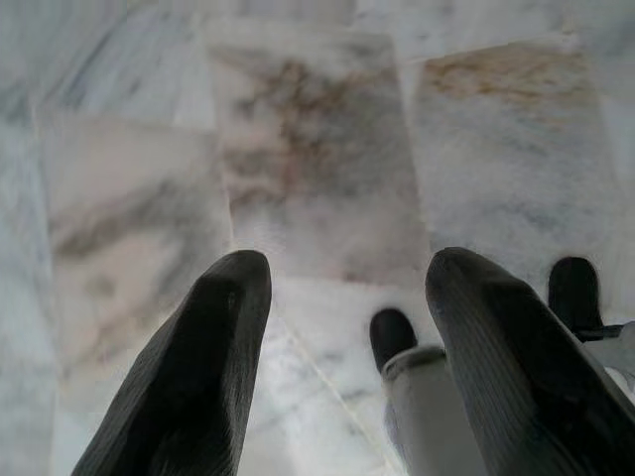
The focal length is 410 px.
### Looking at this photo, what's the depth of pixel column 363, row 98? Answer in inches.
Approximately 27.0 inches

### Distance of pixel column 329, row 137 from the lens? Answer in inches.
Approximately 27.0 inches

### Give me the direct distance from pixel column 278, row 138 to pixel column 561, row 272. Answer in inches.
Approximately 20.3 inches

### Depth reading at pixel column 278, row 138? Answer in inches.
Approximately 27.1 inches

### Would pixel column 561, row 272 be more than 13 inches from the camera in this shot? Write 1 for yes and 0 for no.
1

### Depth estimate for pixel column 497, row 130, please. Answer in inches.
Approximately 26.4 inches

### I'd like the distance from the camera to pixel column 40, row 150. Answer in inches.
Approximately 29.1 inches

